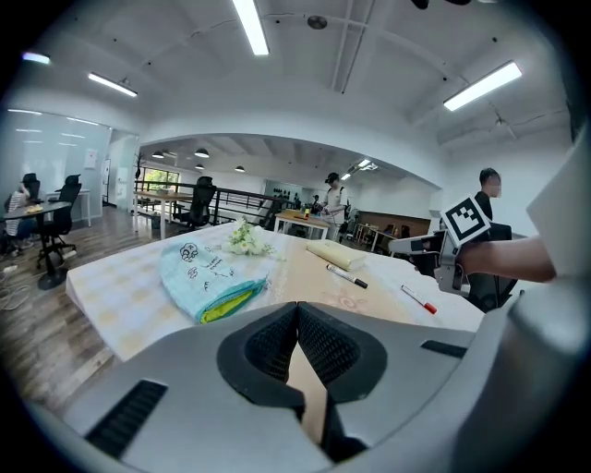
Which is the far one, the point at (303, 128) or the point at (360, 187)? -> Of the point at (303, 128) and the point at (360, 187), the one farther from the camera is the point at (360, 187).
Which is the far one, the point at (356, 178) or the point at (323, 226)? -> Of the point at (356, 178) and the point at (323, 226), the one farther from the camera is the point at (356, 178).
Which is the far one, the point at (274, 263) or the point at (356, 139)? -> Of the point at (274, 263) and the point at (356, 139), the one farther from the camera is the point at (356, 139).
Along the viewing direction, how far away is the point at (240, 300), in feet? -> The depth of the point at (240, 300) is 0.8ft.
